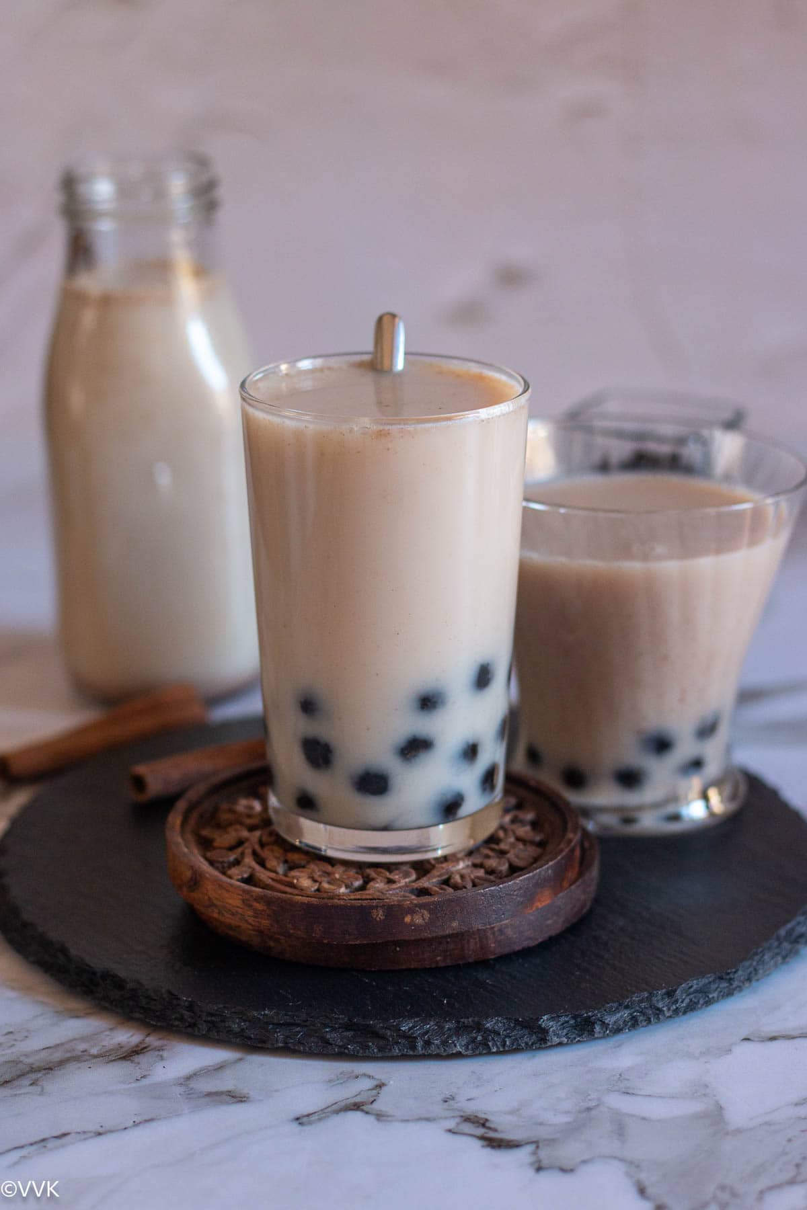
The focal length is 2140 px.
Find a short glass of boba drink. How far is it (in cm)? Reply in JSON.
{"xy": [384, 597], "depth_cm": 51.9}
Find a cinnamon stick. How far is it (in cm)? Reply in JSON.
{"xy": [190, 768], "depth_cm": 63.0}
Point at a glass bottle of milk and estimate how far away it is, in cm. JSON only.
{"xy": [146, 435], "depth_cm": 69.4}
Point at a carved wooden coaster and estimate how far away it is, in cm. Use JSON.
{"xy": [380, 895], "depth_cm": 53.1}
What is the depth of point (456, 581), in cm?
52.3
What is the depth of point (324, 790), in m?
0.545
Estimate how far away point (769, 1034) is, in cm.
52.2
